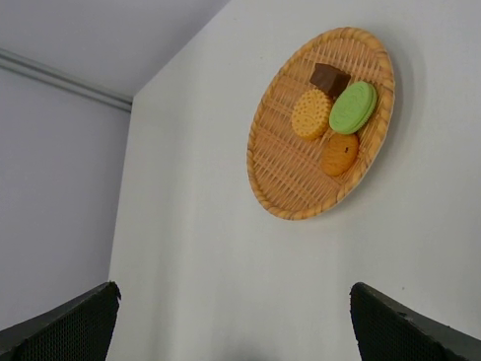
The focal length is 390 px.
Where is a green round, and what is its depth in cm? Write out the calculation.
Position in the image: (354, 106)
Edge pixels: (340, 134), (366, 82)
Size in pixels = sqrt((366 - 340)**2 + (134 - 82)**2) = 58 px
True size ~ 4.4 cm
Depth = focal length * true size / size in pixels = 390 * 4.4 / 58 = 29.6 cm
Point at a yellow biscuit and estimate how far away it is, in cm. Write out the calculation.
Position in the image: (309, 111)
Edge pixels: (305, 139), (316, 89)
Size in pixels = sqrt((316 - 305)**2 + (139 - 89)**2) = 51 px
True size ~ 4.8 cm
Depth = focal length * true size / size in pixels = 390 * 4.8 / 51 = 36.7 cm
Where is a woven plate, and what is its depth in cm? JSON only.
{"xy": [285, 173], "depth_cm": 38.8}
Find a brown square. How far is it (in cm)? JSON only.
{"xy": [329, 78], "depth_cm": 34.2}
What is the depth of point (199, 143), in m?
0.582
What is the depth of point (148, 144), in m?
0.765
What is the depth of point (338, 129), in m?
0.320
